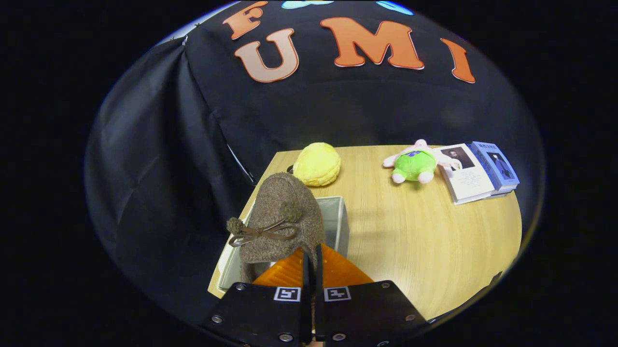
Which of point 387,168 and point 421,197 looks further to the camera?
point 387,168

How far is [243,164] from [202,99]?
546 mm

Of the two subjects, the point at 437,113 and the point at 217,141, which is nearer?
the point at 437,113

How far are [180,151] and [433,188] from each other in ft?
3.427

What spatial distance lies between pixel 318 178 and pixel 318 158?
2.81 inches

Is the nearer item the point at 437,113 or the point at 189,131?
the point at 437,113

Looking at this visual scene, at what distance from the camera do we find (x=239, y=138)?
806 millimetres

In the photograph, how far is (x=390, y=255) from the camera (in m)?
0.310

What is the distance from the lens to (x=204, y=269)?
544mm

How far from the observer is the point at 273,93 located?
587 mm

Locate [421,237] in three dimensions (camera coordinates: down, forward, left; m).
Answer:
(0.172, 0.313, -0.279)

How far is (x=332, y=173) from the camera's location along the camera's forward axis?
0.481 meters

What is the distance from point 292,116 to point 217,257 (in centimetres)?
94.0

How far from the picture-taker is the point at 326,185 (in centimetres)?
53.7

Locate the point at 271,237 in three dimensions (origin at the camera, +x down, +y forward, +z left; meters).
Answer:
(0.060, 0.131, 0.038)

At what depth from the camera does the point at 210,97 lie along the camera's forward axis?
60.0cm

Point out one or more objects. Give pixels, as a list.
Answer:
- open grey storage box (338, 220)

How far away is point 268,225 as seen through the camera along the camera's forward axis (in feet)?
0.469
